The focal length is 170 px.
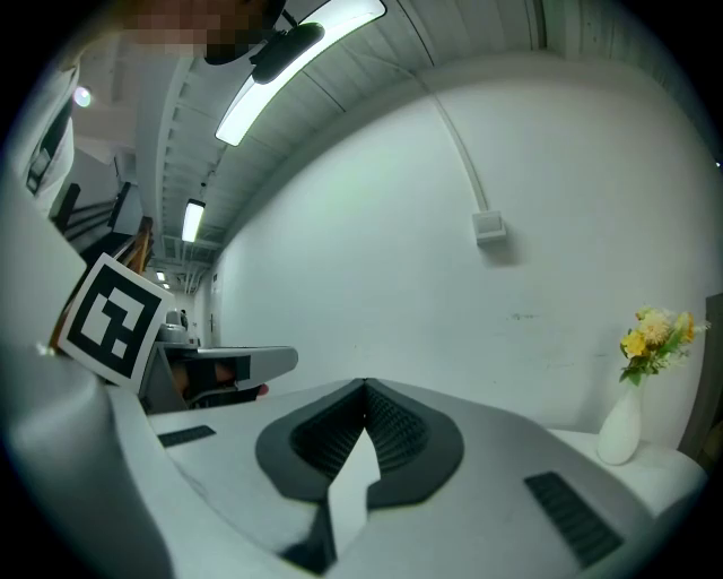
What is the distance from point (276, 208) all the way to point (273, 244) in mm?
348

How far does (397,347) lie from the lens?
58.2cm

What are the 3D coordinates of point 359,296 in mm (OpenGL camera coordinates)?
(-18, -23, -693)

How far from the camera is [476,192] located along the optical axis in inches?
18.06

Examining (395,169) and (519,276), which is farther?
(395,169)

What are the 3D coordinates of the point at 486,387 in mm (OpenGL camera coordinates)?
(364, -287, -403)

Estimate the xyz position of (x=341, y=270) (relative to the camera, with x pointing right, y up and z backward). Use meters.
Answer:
(-0.102, 0.092, -0.761)

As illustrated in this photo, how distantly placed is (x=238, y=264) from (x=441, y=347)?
83.55 inches

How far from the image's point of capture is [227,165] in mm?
1219

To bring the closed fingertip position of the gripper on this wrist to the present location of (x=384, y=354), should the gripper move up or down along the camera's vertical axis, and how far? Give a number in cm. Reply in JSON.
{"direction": "down", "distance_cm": 18.2}

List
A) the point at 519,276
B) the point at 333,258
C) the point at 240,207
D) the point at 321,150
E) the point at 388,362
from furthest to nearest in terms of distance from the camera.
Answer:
1. the point at 240,207
2. the point at 321,150
3. the point at 333,258
4. the point at 388,362
5. the point at 519,276

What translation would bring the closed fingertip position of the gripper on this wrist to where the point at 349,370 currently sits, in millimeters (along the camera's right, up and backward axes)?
(-56, -289, -588)

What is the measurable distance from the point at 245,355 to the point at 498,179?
74.7 cm

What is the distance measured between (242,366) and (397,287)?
0.542 meters

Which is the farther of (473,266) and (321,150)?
(321,150)

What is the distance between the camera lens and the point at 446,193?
0.516 metres

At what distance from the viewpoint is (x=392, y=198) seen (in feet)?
2.099

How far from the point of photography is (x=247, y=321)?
54.67 inches

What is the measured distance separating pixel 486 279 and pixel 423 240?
0.244m

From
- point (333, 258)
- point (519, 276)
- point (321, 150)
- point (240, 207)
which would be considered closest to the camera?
point (519, 276)

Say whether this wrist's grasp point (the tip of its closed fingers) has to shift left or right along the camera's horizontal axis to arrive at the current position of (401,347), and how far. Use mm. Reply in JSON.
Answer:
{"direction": "right", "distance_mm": 138}

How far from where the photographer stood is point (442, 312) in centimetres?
50.5

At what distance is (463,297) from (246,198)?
2.548 metres

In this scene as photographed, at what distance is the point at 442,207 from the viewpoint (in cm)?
52.5

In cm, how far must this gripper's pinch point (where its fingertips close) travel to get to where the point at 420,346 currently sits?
48.8

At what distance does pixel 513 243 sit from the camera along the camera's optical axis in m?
0.396

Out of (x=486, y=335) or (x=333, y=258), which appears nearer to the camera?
(x=486, y=335)
